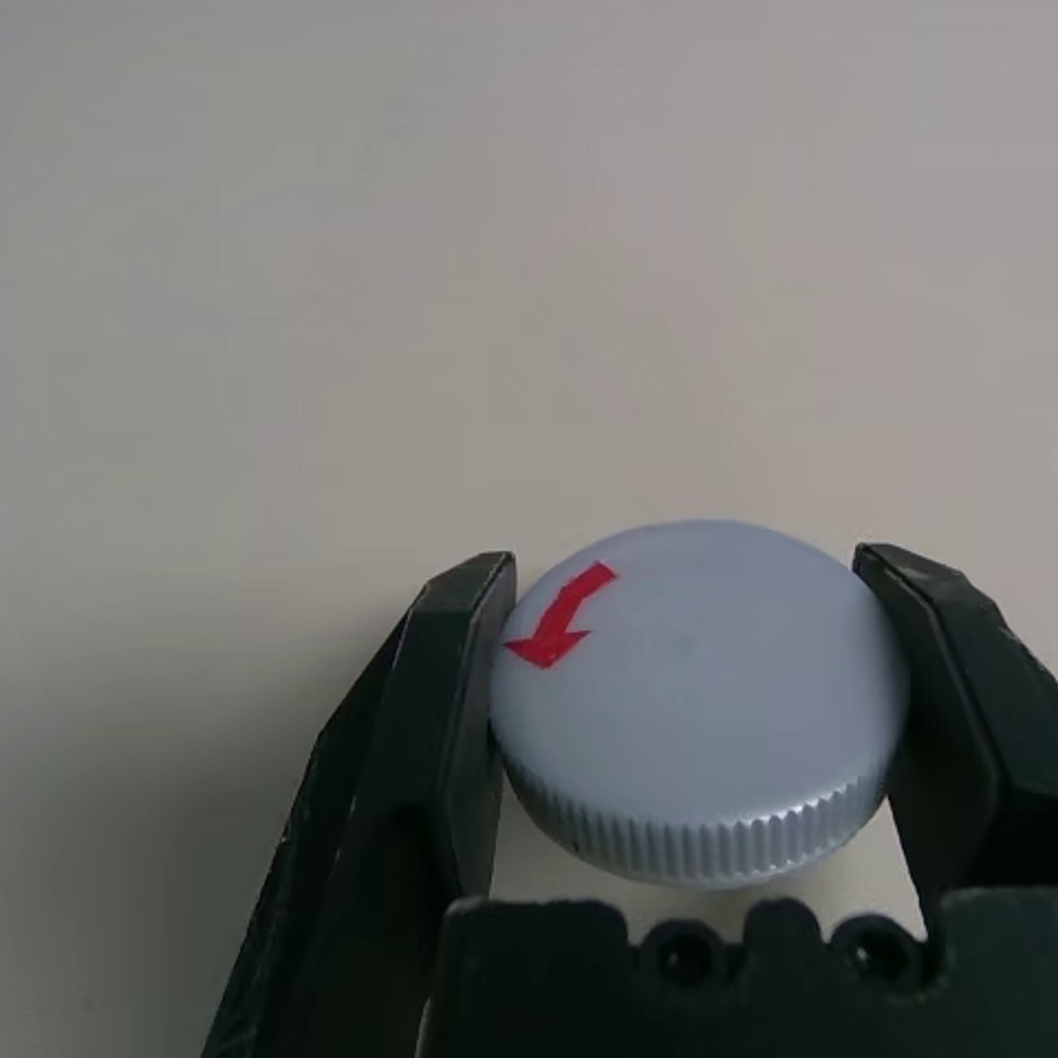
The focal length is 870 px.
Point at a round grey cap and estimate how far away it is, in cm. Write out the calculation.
Pixel: (695, 693)
Edge pixels: (492, 704), (904, 704)
Apparent size = 904 - 492 = 412 px
Real size ≈ 4.5 cm
Distance from the camera = focal length * real size / apparent size = 870 * 4.5 / 412 = 9.5 cm
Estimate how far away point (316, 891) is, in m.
0.069
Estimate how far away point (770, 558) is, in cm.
11.1
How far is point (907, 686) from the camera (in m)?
0.099
